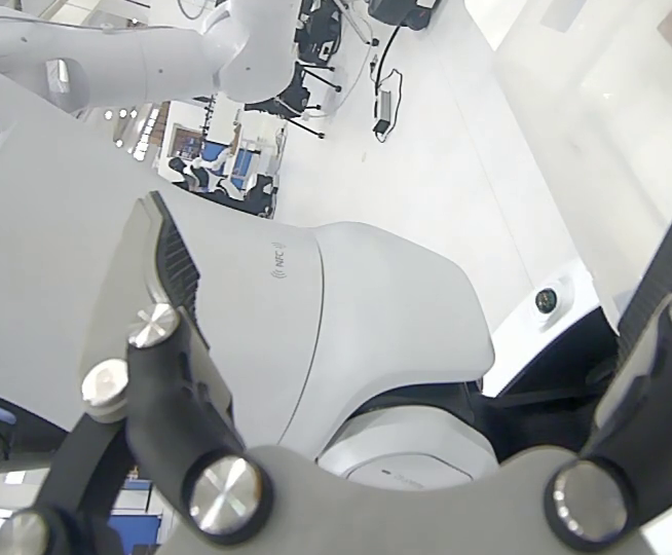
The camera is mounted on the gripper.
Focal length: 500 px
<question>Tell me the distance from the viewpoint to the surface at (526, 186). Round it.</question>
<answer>1.6 m</answer>
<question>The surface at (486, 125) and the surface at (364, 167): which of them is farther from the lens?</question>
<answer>the surface at (364, 167)</answer>
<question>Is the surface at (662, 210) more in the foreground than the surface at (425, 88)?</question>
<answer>yes</answer>
